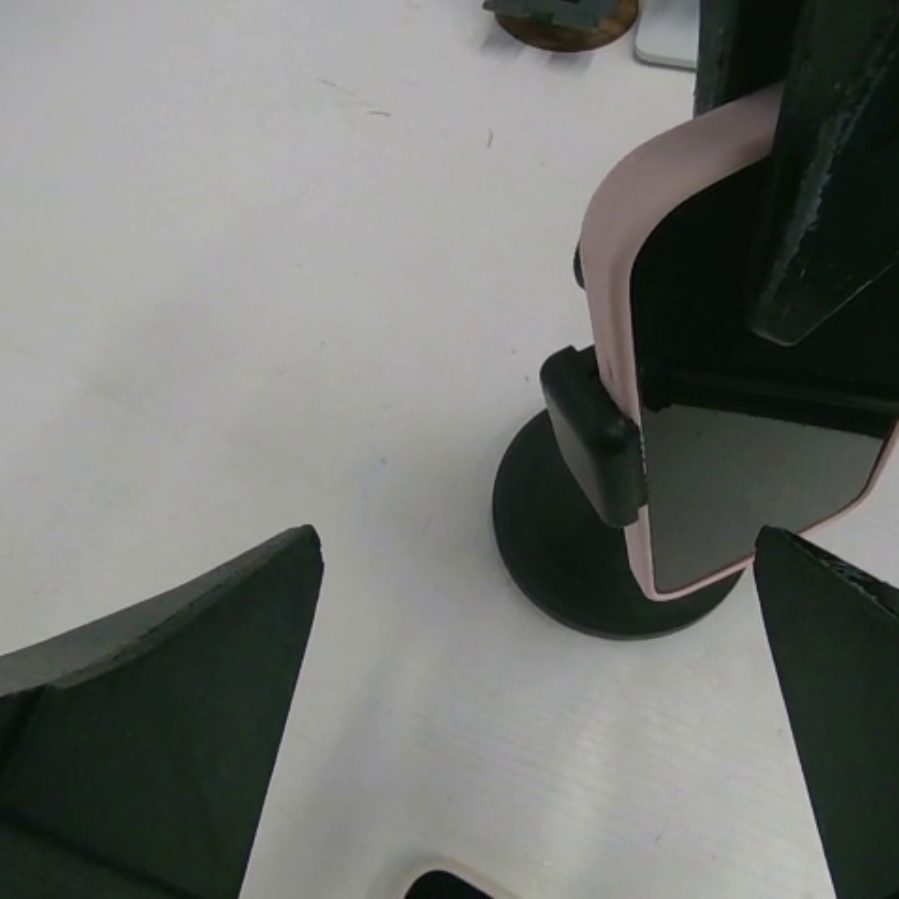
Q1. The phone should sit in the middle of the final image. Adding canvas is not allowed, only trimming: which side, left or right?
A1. left

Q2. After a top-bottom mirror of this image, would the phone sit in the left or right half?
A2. right

